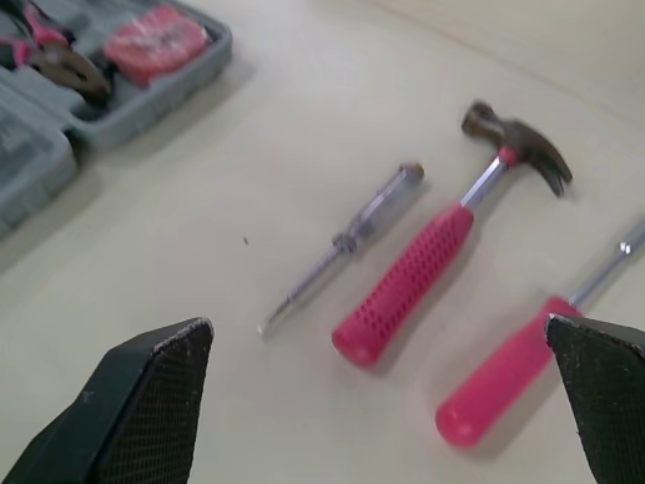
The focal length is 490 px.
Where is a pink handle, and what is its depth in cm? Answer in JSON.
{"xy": [366, 332], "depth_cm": 21.3}
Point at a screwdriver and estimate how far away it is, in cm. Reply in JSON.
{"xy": [396, 197], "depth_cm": 26.1}
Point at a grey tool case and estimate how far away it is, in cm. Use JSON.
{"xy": [8, 124], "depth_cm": 27.5}
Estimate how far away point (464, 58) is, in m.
0.318
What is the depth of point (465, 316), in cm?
22.8
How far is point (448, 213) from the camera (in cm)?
24.5
